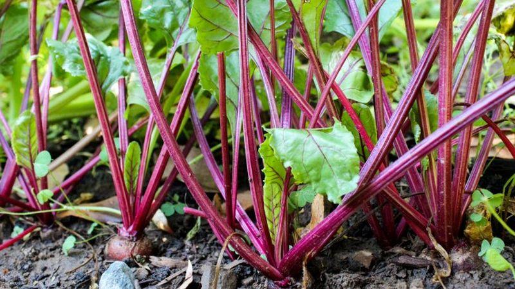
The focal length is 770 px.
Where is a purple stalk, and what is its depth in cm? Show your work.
Position in the image: (152, 119)
Edges: (134, 208), (187, 17)
Span in pixels = sqrt((187 - 134)**2 + (208 - 17)**2) = 198 px
Real span ~ 17.7 cm
Depth = focal length * real span / span in pixels = 770 * 17.7 / 198 = 68.8 cm
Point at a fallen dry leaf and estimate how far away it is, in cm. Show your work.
Position in the image: (95, 214)
Edges: (57, 214), (118, 209)
Span in pixels = sqrt((118 - 57)**2 + (214 - 209)**2) = 61 px
Real span ~ 5.9 cm
Depth = focal length * real span / span in pixels = 770 * 5.9 / 61 = 74.5 cm
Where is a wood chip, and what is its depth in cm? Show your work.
Position in the image: (167, 262)
Edges: (149, 260), (187, 264)
Span in pixels = sqrt((187 - 149)**2 + (264 - 260)**2) = 38 px
Real span ~ 3.3 cm
Depth = focal length * real span / span in pixels = 770 * 3.3 / 38 = 66.9 cm
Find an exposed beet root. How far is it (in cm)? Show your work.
Position in the image: (127, 248)
Edges: (105, 250), (151, 246)
Span in pixels = sqrt((151 - 105)**2 + (250 - 246)**2) = 46 px
Real span ~ 4.0 cm
Depth = focal length * real span / span in pixels = 770 * 4.0 / 46 = 67.0 cm
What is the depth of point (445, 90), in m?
0.542
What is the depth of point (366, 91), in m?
0.620
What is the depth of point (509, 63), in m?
0.597
